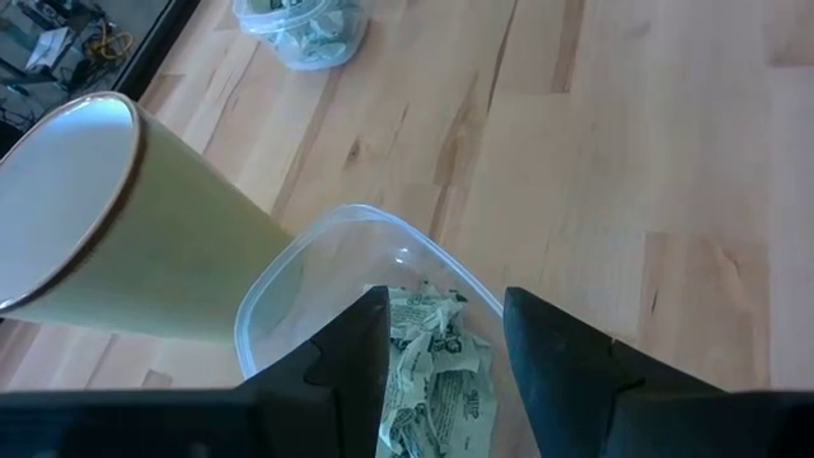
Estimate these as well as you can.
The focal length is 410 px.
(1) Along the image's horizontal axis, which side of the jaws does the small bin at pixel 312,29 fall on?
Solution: left
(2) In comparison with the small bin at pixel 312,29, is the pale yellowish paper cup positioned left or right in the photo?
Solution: left
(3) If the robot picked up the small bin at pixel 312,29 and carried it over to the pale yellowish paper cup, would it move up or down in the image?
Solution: down
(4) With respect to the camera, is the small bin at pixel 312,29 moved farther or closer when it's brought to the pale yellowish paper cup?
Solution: closer
